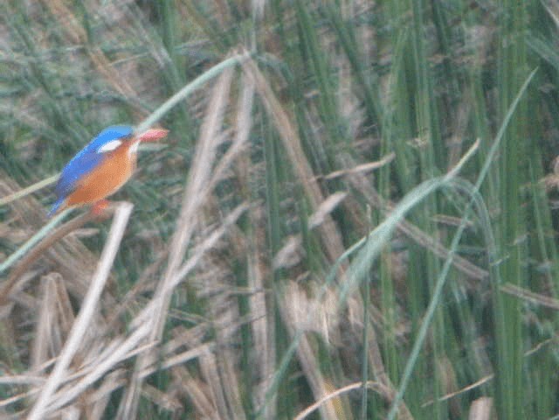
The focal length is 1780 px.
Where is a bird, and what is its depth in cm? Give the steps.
Position in the image: (100, 168)
Endpoints: (48, 215), (163, 129)
Apparent size = √((163 - 48)² + (215 - 129)²) = 144 px
Physical size ≈ 11.8 cm
Depth = focal length × physical size / apparent size = 1780 × 11.8 / 144 = 145.9 cm
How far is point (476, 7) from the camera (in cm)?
164.6
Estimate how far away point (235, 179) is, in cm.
162.7
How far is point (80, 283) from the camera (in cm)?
161.0
